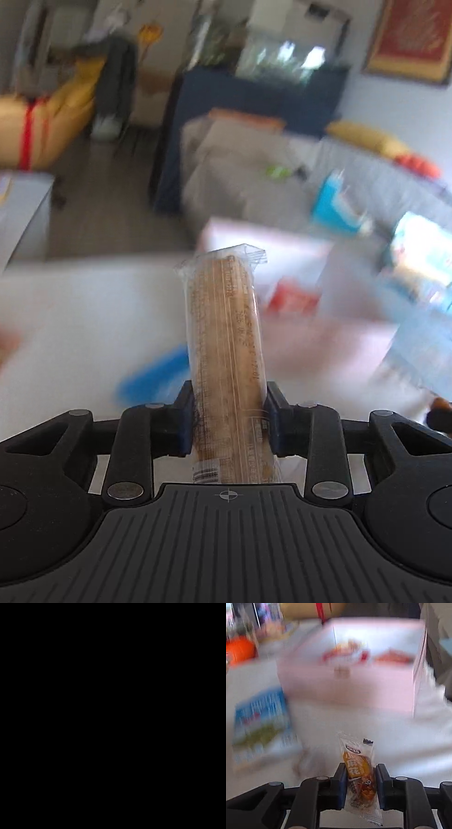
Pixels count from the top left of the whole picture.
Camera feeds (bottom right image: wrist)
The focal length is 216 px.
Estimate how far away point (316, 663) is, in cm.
26.9
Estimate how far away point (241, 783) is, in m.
0.210
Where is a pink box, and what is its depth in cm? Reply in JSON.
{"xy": [355, 678], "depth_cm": 26.2}
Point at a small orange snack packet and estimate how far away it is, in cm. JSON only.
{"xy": [359, 768], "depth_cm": 12.9}
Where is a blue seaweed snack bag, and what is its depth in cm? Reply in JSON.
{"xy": [262, 730], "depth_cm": 24.9}
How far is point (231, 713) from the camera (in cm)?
31.8
